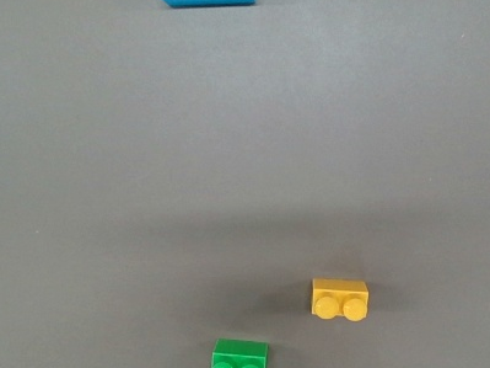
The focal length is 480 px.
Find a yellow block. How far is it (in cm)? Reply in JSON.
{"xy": [335, 296], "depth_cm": 53.0}
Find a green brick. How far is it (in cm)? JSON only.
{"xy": [237, 360], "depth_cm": 55.1}
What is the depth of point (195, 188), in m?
0.546
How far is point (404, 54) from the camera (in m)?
0.515
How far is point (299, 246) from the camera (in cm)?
56.0
